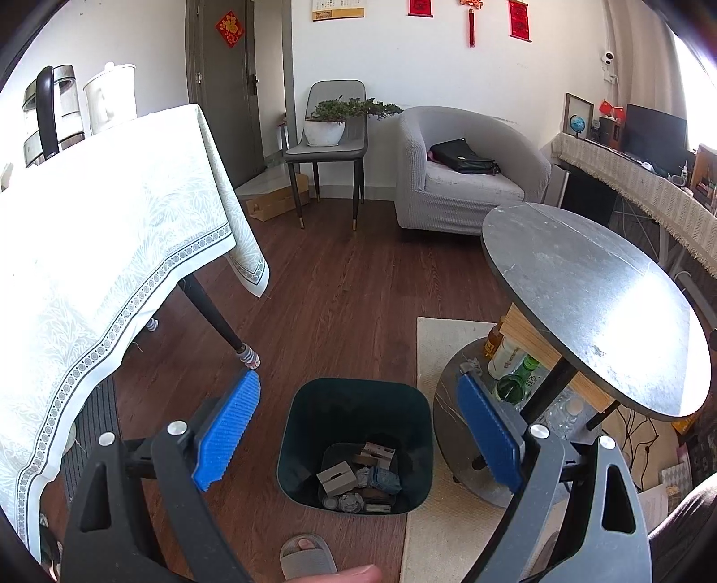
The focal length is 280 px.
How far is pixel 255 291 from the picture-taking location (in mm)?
591

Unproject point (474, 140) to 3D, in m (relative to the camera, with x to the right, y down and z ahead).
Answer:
(0.671, -0.892, 1.276)

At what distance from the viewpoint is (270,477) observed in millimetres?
540

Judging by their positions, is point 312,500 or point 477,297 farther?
point 477,297

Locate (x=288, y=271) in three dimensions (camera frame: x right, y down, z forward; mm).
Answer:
(-295, -114, 1175)

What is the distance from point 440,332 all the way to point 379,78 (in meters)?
1.47

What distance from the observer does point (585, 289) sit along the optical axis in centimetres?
24.7

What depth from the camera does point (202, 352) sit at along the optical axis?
2.729 feet

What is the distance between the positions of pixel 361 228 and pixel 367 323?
700 mm

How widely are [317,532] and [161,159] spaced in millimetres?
768

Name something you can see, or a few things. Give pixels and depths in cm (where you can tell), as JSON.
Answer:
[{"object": "kettle", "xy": [47, 112]}, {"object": "white jug", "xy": [109, 95]}, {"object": "cloth-covered table", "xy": [102, 251]}, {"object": "trash", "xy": [362, 482], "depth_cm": 50.5}, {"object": "rug", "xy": [441, 340], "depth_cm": 86.5}, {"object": "bin", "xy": [353, 444], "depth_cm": 61.2}]

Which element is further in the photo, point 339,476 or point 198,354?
point 198,354

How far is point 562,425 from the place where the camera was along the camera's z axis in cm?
36.3

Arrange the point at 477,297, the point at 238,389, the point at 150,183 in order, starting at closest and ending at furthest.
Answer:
the point at 238,389, the point at 150,183, the point at 477,297

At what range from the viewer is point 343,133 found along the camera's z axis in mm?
1414

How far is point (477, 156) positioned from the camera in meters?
1.22

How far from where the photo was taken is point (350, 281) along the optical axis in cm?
111.2

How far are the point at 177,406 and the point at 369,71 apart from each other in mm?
1879
